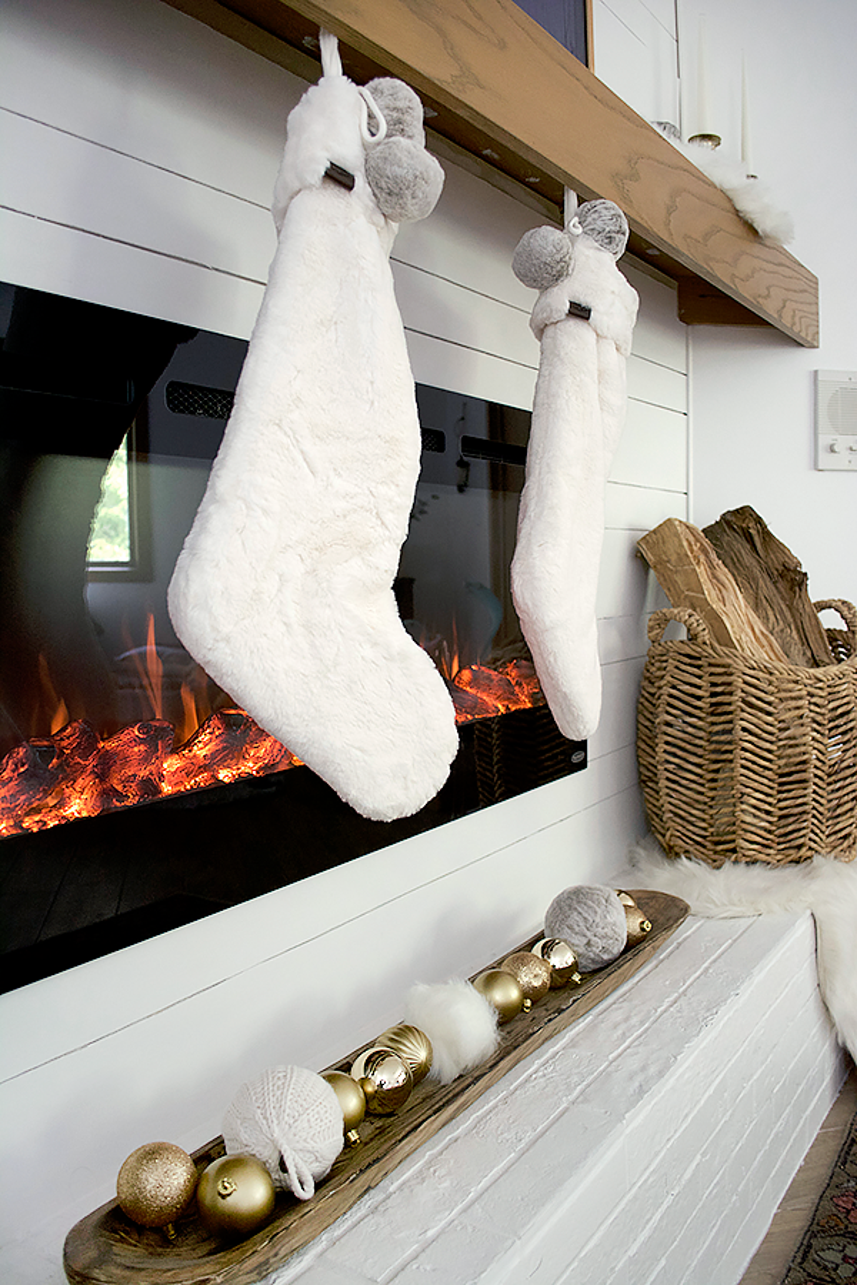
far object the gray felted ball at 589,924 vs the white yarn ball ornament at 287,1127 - the gray felted ball
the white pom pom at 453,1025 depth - 1017 mm
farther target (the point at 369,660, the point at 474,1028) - the point at 474,1028
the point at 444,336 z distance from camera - 1276 mm
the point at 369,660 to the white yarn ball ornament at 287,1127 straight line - 337 mm
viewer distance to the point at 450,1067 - 1012 mm
